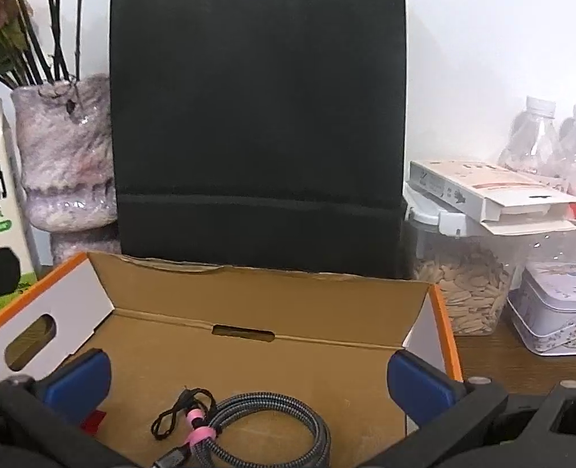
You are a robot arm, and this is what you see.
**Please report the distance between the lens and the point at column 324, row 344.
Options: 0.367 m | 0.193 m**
0.367 m

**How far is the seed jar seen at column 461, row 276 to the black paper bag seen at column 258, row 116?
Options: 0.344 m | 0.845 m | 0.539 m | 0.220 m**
0.220 m

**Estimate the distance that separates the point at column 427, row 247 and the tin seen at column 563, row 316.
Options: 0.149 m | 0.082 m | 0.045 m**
0.149 m

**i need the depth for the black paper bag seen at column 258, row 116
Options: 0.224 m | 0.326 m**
0.326 m

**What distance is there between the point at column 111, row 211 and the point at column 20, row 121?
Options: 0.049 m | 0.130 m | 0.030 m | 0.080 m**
0.130 m

